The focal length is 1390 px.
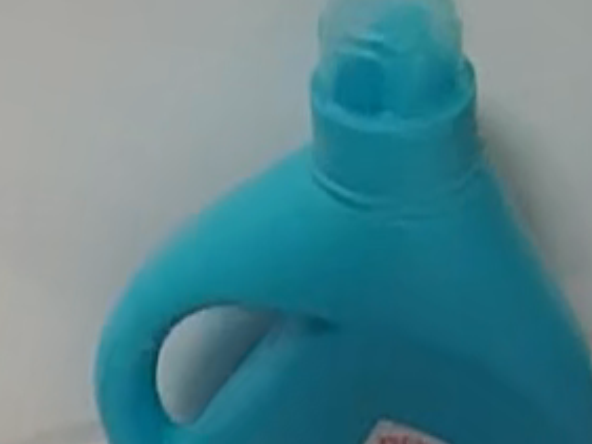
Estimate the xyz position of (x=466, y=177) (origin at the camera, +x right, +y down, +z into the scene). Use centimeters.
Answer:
(4.5, -1.2, 36.9)

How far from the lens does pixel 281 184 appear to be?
0.38 m

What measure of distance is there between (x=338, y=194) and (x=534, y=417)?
0.12m

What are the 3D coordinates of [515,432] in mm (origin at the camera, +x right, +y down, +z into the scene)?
(71, 68, 453)

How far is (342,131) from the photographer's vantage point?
1.182ft

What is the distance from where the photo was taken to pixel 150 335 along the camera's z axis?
426 millimetres

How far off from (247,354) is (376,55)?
0.365 feet

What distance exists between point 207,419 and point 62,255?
0.07 meters

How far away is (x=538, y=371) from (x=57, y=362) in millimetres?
162

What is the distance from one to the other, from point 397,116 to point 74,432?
0.691 feet

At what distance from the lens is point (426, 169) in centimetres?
36.2

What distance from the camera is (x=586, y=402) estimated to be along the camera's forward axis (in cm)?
45.0

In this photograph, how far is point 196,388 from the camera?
1.436 feet

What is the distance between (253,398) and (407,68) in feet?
0.45

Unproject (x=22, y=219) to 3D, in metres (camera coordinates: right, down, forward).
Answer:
(-0.084, -0.001, 0.445)

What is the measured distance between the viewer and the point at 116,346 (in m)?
0.43

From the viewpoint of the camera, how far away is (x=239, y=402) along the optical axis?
0.44m

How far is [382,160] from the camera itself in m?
0.36
